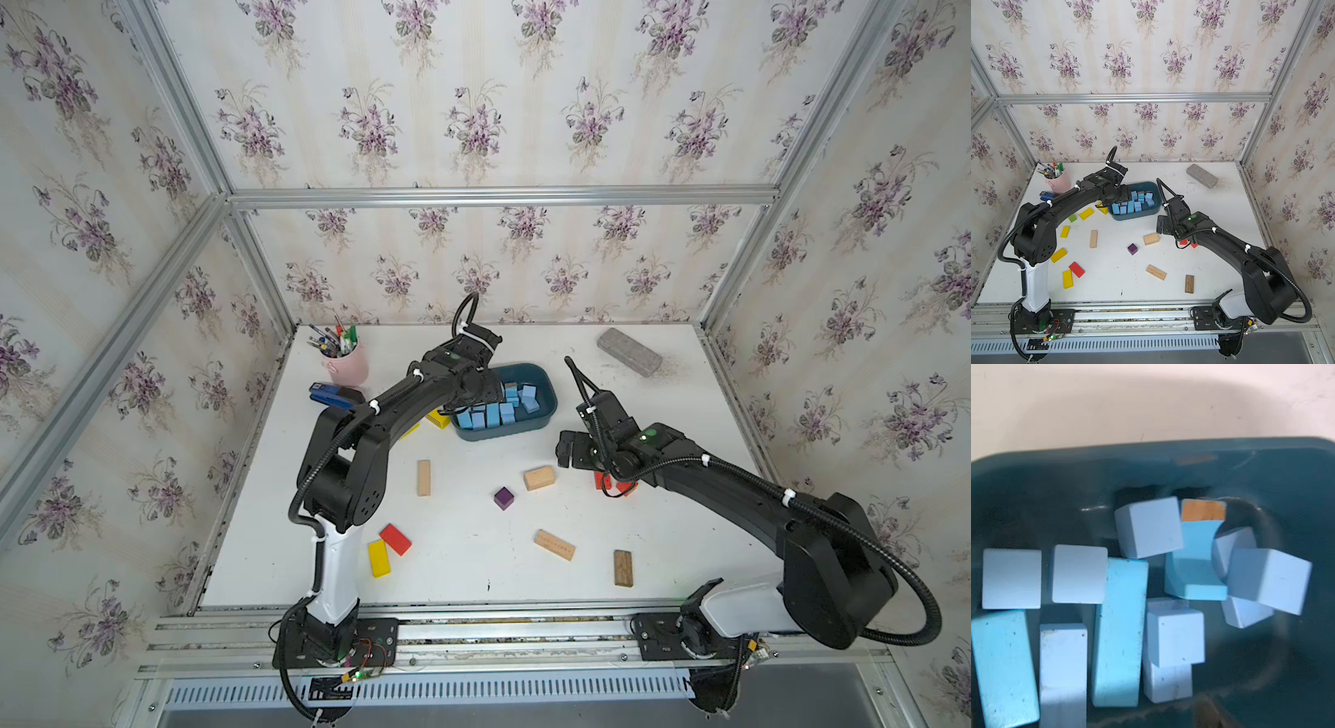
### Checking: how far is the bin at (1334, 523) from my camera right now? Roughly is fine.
Somewhere near 0.21m.

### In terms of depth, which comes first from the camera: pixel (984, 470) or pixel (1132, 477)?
It's pixel (984, 470).

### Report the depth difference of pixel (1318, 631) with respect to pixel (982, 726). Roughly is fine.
Pixel (1318, 631) is farther by 0.10m.

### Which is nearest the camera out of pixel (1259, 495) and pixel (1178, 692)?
Pixel (1178, 692), I think.

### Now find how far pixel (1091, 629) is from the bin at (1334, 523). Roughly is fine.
It's about 0.17m.

